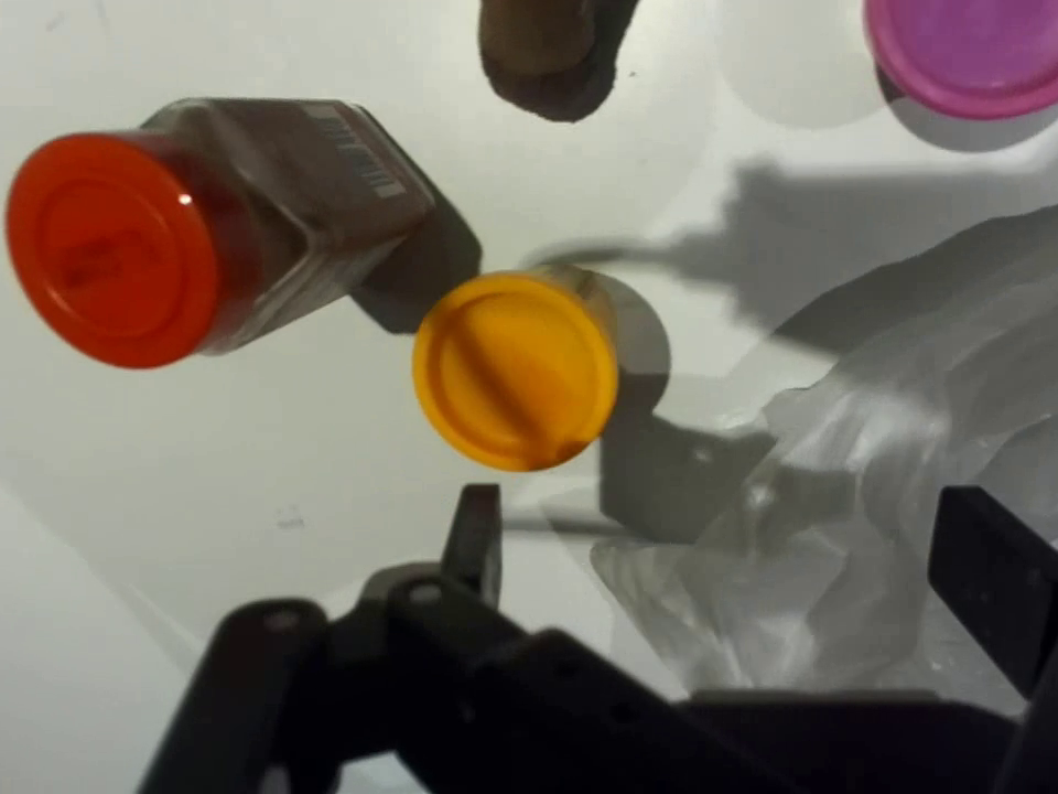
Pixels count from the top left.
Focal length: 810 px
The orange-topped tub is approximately 0.051 metres in width.
